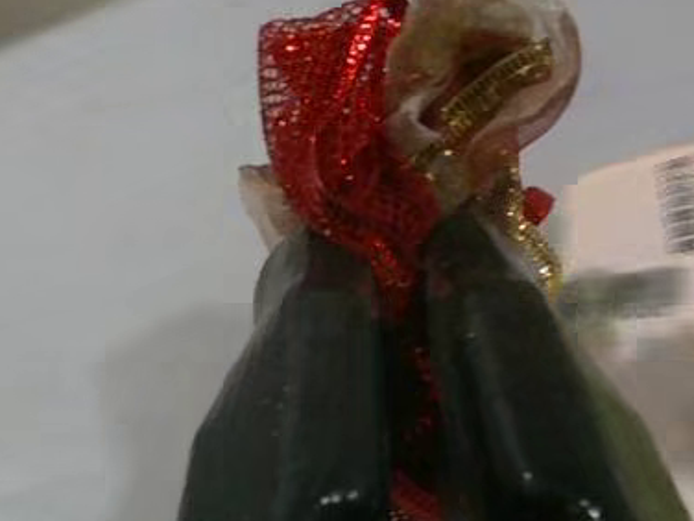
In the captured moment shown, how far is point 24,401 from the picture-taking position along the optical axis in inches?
6.41

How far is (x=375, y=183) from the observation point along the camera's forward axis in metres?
0.087

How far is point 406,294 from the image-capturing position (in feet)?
0.287

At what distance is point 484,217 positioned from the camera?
9.3 cm

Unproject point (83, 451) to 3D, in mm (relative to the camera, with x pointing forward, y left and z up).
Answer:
(150, 52, -37)

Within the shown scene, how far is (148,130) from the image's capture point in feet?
0.901

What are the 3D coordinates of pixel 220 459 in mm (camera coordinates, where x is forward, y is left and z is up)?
(66, 11, -17)

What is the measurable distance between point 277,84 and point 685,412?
8.0cm

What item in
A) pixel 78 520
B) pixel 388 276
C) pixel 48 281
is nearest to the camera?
pixel 388 276

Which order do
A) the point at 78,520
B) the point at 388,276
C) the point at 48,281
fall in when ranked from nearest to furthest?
the point at 388,276 < the point at 78,520 < the point at 48,281

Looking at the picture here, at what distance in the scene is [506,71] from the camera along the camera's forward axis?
89 millimetres

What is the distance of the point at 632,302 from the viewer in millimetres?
140

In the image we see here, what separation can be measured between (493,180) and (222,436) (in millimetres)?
49

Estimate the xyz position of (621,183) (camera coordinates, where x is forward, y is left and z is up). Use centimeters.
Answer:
(17.1, -6.3, 1.8)

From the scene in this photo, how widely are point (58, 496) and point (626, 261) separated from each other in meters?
0.118

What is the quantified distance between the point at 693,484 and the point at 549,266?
0.121 ft

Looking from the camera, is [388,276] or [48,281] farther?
[48,281]

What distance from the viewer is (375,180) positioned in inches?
3.42

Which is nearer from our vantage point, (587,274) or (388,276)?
(388,276)

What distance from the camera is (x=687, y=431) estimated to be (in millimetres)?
115

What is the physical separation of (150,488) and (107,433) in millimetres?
18

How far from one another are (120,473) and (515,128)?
0.099 meters

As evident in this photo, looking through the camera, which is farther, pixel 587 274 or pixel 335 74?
pixel 587 274
